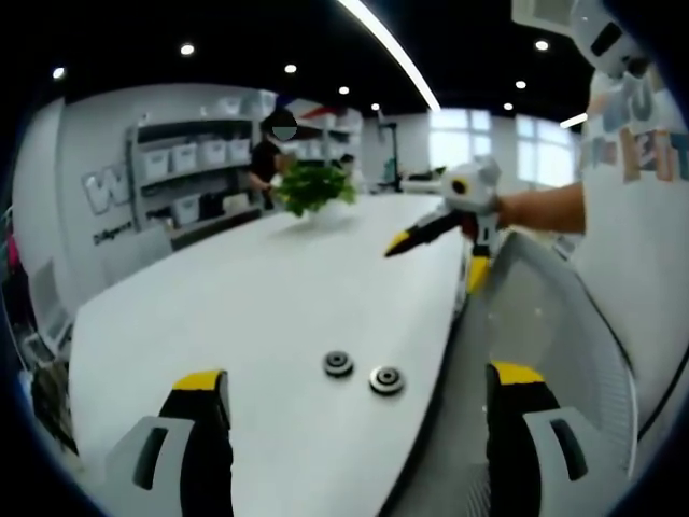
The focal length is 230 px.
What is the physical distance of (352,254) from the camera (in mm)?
699

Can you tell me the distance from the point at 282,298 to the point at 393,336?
0.852ft

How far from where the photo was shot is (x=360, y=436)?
8.06 inches

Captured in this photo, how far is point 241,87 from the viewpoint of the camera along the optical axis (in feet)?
7.158

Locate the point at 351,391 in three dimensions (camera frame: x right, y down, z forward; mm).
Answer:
(-2, 167, 267)

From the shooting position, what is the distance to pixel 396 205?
1440 mm

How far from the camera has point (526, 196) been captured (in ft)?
0.951

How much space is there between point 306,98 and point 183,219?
2.898 m

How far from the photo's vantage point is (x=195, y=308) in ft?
1.489

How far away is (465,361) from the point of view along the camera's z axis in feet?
0.964

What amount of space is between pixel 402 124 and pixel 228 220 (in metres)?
4.032

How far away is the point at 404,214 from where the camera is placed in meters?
1.155

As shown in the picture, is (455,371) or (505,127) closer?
(455,371)

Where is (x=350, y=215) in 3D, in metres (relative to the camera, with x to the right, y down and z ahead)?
(-0.012, -0.254, 1.198)

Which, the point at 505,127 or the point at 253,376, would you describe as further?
the point at 505,127

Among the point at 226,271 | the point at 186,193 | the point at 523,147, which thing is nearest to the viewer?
the point at 226,271

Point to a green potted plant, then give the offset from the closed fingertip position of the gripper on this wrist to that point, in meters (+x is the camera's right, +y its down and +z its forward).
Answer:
[312,189], offset (-0.166, -0.363, 0.772)

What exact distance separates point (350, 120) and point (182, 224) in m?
3.559
